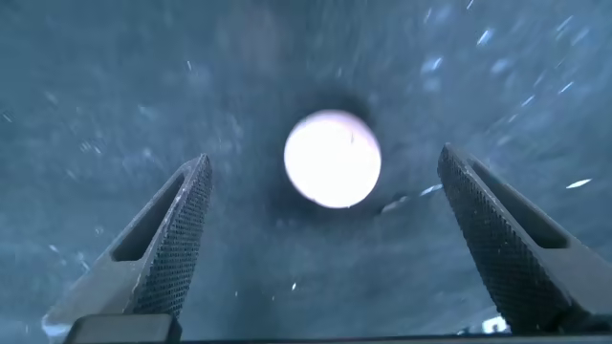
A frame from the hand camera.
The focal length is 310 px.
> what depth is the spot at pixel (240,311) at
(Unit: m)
0.303 m
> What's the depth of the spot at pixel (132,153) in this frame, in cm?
21.6 cm
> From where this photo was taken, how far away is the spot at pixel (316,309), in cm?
32.4 cm
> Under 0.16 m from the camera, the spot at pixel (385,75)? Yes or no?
no
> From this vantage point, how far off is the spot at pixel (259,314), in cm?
31.1 cm
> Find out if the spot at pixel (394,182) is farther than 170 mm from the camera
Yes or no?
yes
